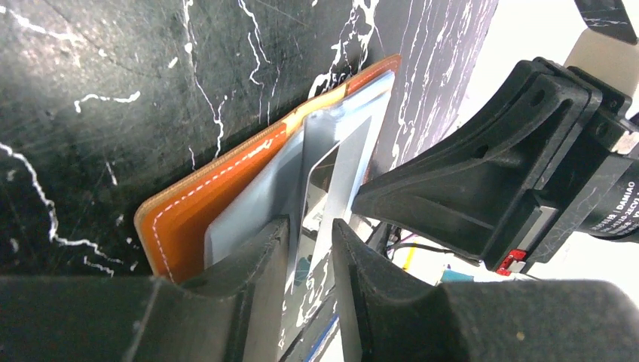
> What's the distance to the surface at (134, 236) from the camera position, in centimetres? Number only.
8.5
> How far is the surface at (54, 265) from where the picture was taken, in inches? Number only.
2.7
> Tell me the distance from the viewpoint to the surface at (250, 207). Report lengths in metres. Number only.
0.115
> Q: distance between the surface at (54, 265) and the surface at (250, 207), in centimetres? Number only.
5.8
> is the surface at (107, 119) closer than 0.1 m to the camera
yes
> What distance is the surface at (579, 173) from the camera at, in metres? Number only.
0.141
